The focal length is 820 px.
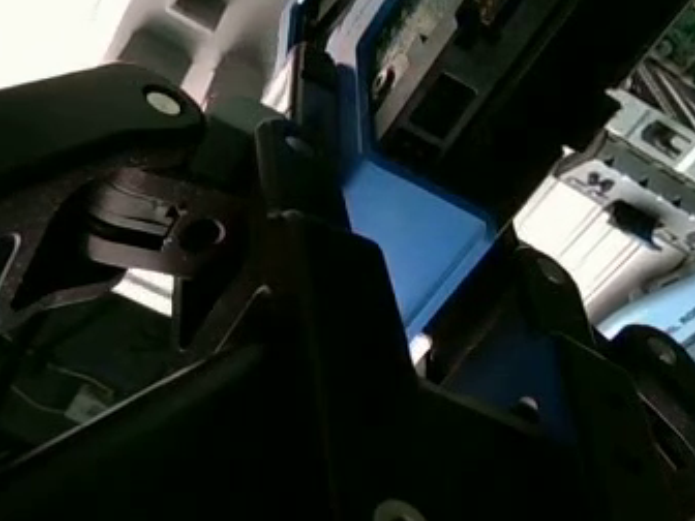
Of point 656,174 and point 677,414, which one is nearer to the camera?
point 677,414

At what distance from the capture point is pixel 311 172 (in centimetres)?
11.2

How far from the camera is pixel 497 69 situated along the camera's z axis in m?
0.123

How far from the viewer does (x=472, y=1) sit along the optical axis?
0.123 meters

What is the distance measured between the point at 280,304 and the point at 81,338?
5.590 feet

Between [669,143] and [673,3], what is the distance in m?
0.215

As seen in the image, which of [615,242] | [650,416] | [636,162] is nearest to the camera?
[650,416]

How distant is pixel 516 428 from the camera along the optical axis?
0.092 m

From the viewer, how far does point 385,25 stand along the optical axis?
0.154 meters

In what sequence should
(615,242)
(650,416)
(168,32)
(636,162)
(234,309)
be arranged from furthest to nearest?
(615,242)
(168,32)
(636,162)
(650,416)
(234,309)

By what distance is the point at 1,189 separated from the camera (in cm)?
8.3

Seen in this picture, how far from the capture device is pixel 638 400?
0.341 ft

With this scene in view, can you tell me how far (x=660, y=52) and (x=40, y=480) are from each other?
0.453 m

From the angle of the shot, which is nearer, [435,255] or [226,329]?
[226,329]

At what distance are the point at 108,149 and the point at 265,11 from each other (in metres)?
0.385

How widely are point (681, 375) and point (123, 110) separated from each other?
0.288 feet

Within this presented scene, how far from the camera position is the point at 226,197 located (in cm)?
11.1

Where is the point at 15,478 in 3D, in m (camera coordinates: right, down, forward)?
(-0.026, 0.017, 0.064)

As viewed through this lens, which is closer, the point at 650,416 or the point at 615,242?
the point at 650,416

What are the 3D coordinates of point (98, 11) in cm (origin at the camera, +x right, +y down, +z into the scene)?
(-14.7, -14.7, 46.7)

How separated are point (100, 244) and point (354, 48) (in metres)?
0.070

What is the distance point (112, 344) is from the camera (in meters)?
1.714

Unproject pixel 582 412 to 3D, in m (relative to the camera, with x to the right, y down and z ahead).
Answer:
(0.027, 0.017, 0.096)
